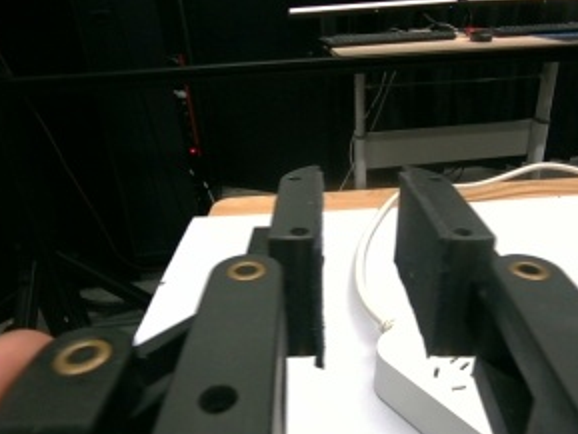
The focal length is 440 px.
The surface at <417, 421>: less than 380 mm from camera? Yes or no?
Yes.
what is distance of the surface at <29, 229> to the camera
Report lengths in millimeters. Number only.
1205
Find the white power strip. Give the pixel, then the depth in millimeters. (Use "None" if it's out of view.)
<425, 383>, 209 mm
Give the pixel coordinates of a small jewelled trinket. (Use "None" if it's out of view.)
None
